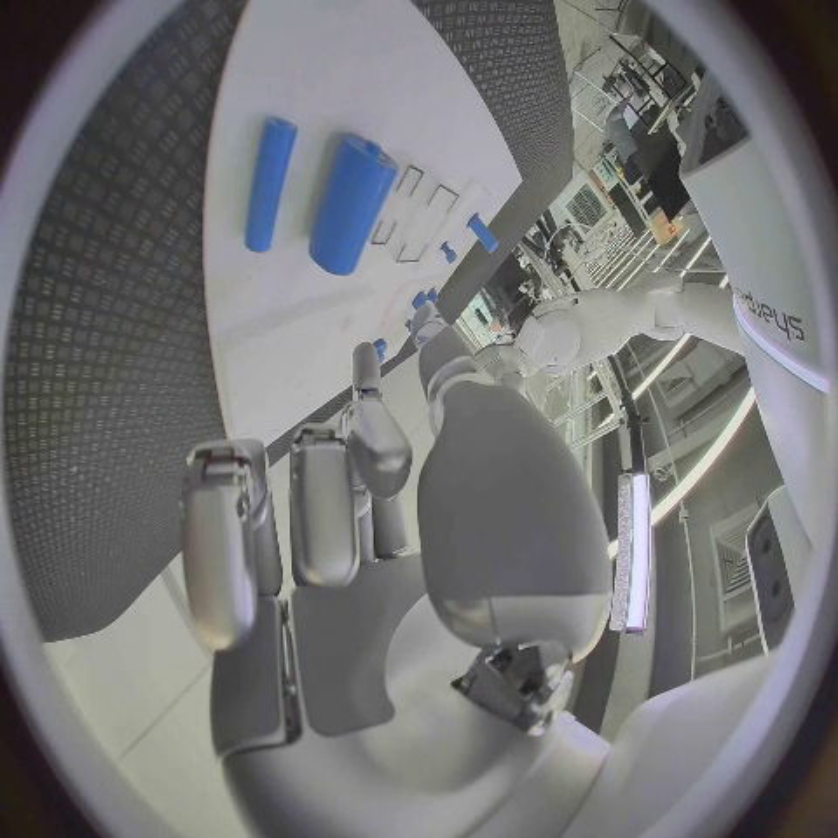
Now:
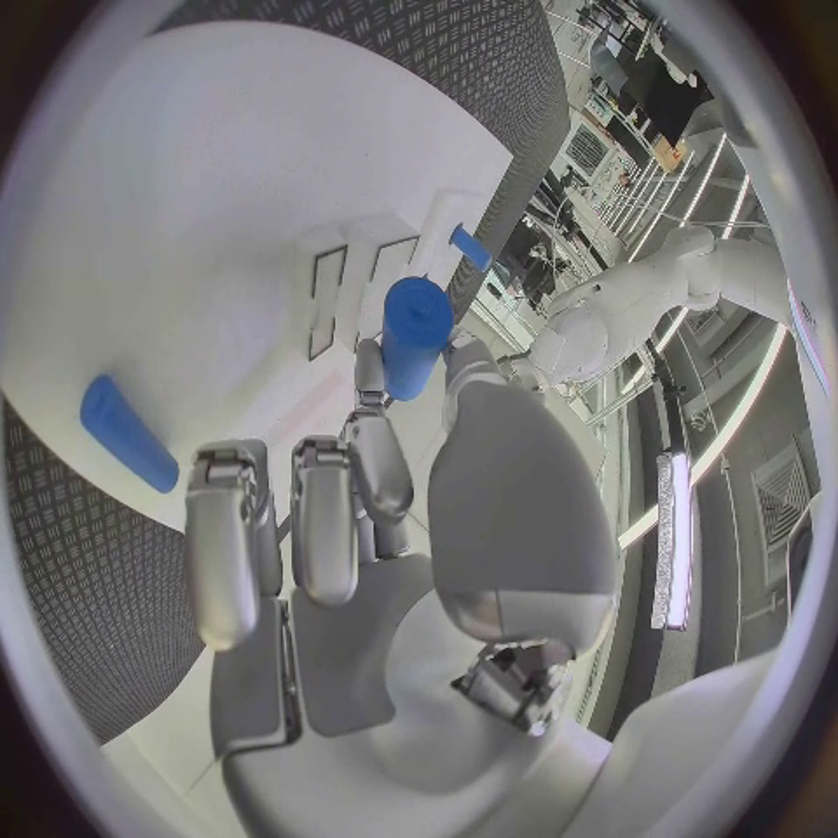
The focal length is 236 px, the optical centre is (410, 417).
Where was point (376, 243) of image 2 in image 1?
[438, 180]
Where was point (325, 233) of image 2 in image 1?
[412, 159]
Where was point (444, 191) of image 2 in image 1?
[474, 180]
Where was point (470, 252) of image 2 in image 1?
[483, 238]
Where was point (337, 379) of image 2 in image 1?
[365, 295]
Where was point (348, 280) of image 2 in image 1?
[415, 196]
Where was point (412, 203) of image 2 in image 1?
[455, 176]
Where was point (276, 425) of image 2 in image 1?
[319, 297]
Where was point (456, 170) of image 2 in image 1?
[484, 169]
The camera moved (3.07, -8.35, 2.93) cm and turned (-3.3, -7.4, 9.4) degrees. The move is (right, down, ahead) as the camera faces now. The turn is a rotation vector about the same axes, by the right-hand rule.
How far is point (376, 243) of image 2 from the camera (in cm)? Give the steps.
Same point in image 1: (438, 180)
Lens distortion: too large to triangulate
Depth by eye ~ 9.9 cm
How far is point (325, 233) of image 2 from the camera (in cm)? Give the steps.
Same point in image 1: (412, 159)
Lens distortion: too large to triangulate
Depth by eye ~ 8.8 cm
